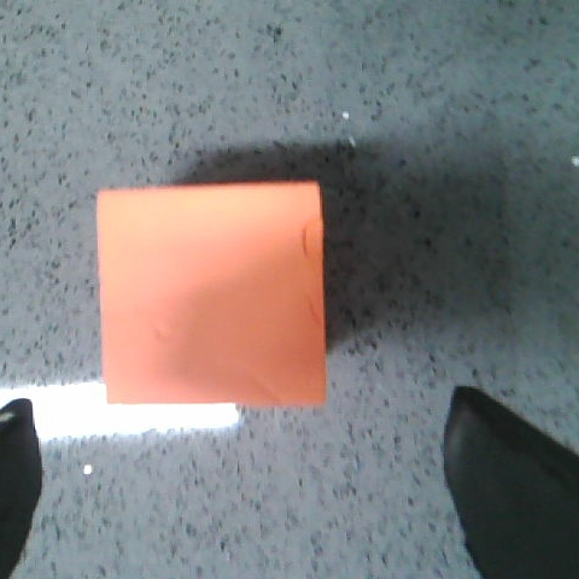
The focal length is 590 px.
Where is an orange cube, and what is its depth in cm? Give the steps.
Location: (214, 306)
Edge pixels: (100, 297), (322, 292)
Span in the image = √((322 - 100)² + (297 - 292)²) = 222 px
True span ≈ 6.1 cm
Distance = focal length · true span / span in the image = 590 · 6.1 / 222 = 16.2 cm
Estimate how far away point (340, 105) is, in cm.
21.8
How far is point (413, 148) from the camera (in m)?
0.217
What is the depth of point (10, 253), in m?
0.229
